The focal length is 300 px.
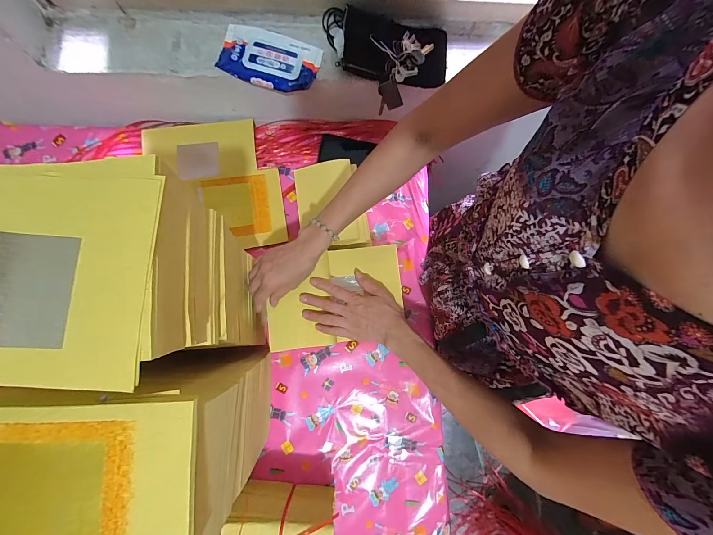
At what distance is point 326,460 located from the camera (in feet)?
1.87

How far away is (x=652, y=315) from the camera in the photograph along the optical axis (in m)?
0.18

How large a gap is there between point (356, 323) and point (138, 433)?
297 mm

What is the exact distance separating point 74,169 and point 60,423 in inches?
8.53

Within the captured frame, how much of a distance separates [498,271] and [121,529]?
0.41 metres

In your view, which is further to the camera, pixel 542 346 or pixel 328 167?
pixel 328 167

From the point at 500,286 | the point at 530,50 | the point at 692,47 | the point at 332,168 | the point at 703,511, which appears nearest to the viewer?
the point at 692,47

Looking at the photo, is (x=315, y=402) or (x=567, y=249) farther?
(x=315, y=402)

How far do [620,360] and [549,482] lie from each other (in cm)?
17.1

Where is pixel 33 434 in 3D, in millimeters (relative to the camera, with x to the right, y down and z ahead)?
(-275, 142, 259)

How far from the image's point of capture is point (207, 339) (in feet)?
1.15

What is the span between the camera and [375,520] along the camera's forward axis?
0.55 metres

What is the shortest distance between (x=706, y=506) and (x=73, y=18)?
3.294 ft

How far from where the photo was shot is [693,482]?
0.19 m

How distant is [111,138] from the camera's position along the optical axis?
64.9cm

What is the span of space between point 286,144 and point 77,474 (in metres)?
0.60

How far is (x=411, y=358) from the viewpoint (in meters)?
0.43

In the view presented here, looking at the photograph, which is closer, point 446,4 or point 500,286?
point 500,286

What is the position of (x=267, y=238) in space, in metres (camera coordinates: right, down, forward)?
(-0.185, -0.060, 0.632)

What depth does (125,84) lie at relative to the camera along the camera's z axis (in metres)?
0.57

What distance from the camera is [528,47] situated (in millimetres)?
243

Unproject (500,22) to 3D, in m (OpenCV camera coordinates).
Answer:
(0.263, -0.446, 0.555)

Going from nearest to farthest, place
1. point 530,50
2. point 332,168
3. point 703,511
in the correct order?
point 703,511
point 530,50
point 332,168
